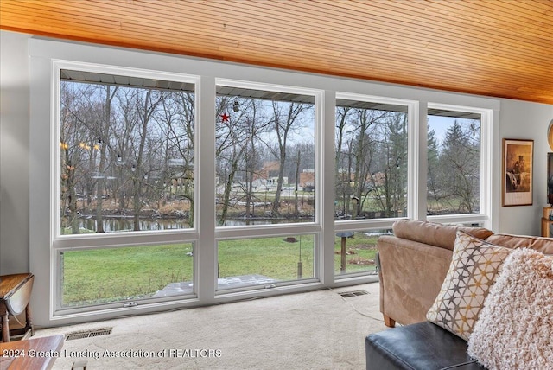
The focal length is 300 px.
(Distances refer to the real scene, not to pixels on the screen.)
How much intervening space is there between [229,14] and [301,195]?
6.76 feet

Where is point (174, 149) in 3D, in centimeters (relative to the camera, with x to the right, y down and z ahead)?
(-107, -37, 321)

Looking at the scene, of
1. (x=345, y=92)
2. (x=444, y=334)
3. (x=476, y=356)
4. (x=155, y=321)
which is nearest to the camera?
(x=476, y=356)

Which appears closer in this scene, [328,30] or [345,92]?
[328,30]

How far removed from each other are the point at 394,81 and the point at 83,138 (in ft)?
12.4

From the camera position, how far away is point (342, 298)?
332 cm

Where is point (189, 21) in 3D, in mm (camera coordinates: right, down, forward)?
(-792, -1494, 2775)

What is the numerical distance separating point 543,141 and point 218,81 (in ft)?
17.6

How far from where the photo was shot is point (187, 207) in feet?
10.6

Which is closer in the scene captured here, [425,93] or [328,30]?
[328,30]

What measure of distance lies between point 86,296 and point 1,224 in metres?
0.96

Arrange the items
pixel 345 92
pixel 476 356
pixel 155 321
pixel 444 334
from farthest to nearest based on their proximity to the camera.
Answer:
pixel 345 92
pixel 155 321
pixel 444 334
pixel 476 356

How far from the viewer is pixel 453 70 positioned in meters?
4.01

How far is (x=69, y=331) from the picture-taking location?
2631 millimetres

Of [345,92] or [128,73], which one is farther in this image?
[345,92]

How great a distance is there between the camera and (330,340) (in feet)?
8.07

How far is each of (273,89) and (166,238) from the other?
6.68 ft

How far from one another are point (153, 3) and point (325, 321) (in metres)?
3.15

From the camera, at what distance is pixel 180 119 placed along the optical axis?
3221 millimetres

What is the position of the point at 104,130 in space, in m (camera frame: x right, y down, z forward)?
(-1.69, -0.54, 2.99)

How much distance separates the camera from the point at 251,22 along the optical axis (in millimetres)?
2871

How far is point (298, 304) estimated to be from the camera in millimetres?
3168

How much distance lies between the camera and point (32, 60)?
2.66 m
